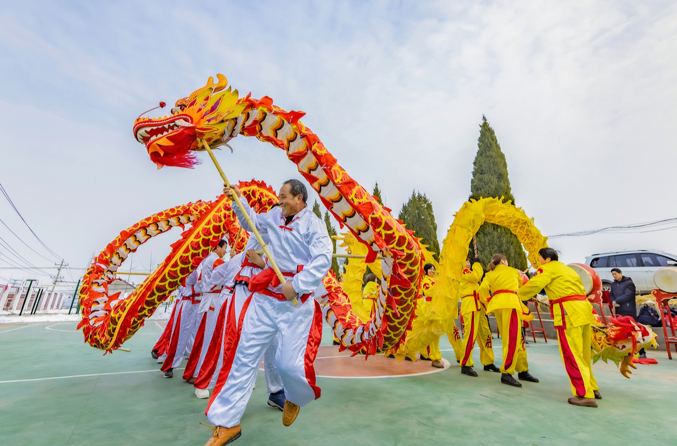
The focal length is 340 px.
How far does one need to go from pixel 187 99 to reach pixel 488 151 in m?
14.6

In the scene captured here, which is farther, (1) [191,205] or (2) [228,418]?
(1) [191,205]

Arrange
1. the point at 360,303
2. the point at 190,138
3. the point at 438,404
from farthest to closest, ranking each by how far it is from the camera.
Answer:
the point at 360,303 > the point at 438,404 > the point at 190,138

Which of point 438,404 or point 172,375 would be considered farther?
point 172,375

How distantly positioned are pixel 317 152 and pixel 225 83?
968mm

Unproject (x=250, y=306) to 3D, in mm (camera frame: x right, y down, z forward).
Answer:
(-632, 598, 2439)

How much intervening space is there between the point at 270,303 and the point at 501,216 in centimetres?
402

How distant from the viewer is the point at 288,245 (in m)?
2.46

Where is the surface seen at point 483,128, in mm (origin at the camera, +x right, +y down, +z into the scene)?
(6589, -4269, 15445)

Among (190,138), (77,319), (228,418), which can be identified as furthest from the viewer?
(77,319)

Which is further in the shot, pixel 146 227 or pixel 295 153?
pixel 146 227

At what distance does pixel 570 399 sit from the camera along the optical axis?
3.51m

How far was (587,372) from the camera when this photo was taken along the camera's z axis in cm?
359

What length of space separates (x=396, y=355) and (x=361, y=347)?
1.23 meters

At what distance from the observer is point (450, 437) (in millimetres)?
2523

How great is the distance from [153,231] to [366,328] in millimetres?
3523

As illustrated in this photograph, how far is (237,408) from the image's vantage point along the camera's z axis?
2.12 metres

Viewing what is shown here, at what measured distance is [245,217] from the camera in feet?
8.33

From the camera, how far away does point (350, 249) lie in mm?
7504

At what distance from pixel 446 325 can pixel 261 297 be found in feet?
10.1

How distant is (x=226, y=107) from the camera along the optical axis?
2.72m

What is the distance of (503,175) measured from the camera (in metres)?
14.4

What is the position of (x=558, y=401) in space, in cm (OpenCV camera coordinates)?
(233, 189, 361)
